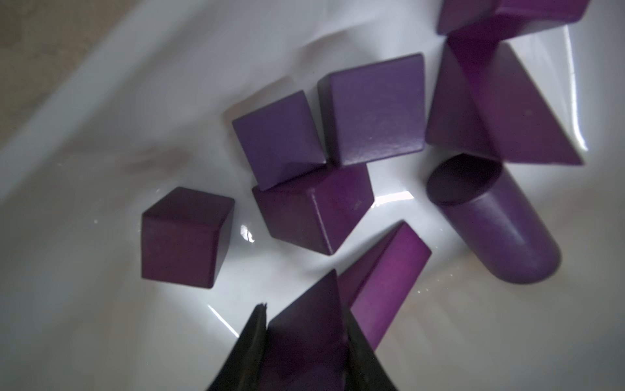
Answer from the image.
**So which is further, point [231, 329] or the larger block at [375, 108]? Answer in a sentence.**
Given point [231, 329] and the larger block at [375, 108], the farther one from the lens is point [231, 329].

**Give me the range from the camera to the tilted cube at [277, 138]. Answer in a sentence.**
The estimated depth of the tilted cube at [277, 138] from the camera is 8.3 cm.

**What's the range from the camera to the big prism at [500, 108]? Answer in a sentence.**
The distance between the lens and the big prism at [500, 108] is 7.5 cm.

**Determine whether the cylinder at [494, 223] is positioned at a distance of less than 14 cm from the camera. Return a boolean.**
True

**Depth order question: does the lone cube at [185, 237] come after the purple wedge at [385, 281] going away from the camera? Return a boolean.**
False

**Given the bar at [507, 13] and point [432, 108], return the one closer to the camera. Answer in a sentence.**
Weighing the bar at [507, 13] against point [432, 108] for camera distance, the nearer is the bar at [507, 13].

